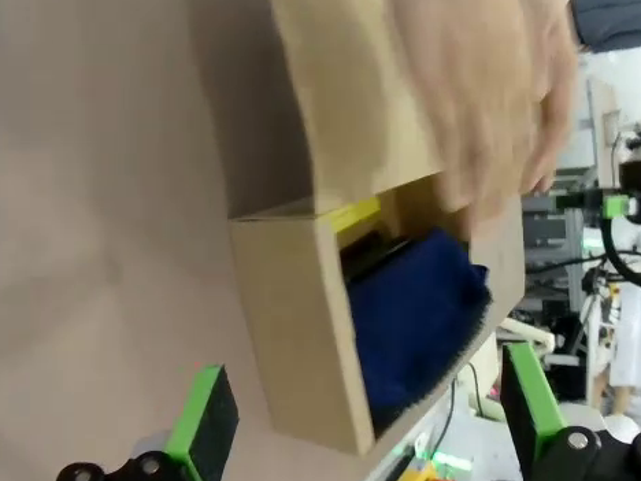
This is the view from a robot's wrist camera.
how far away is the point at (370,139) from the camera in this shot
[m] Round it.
0.4 meters
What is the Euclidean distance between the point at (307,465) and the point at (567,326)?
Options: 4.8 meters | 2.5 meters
2.5 meters
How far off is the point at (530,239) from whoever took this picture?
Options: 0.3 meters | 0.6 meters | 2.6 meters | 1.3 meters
2.6 meters
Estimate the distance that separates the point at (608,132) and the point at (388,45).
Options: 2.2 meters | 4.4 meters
2.2 meters
